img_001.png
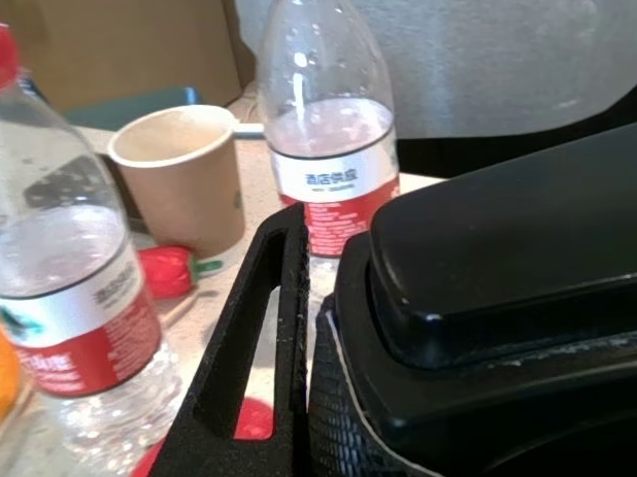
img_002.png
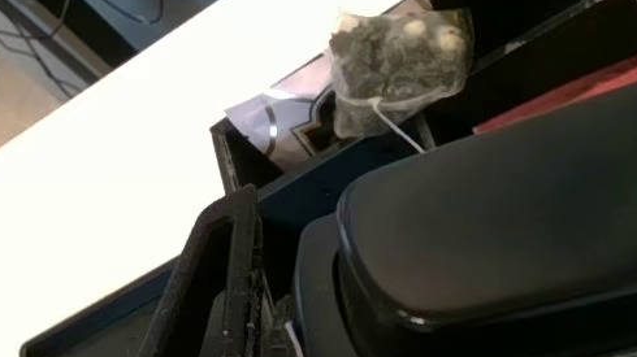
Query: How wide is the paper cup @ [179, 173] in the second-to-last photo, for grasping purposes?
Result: Side to side, the width of the paper cup @ [179, 173] in the second-to-last photo is about 7.3 cm.
